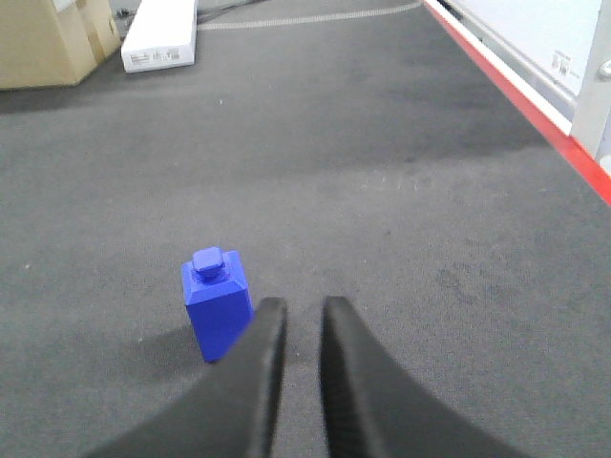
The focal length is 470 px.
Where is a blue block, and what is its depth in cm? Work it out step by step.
Pixel: (215, 285)
Opposite edges: (187, 311), (248, 293)
Apparent size = √((248 − 187)² + (311 − 293)²) = 64 px
Real size ≈ 4.5 cm
Distance from the camera = focal length × real size / apparent size = 470 × 4.5 / 64 = 33.0 cm
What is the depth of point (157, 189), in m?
0.59
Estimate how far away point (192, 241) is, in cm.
49.9
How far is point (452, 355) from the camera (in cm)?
36.0
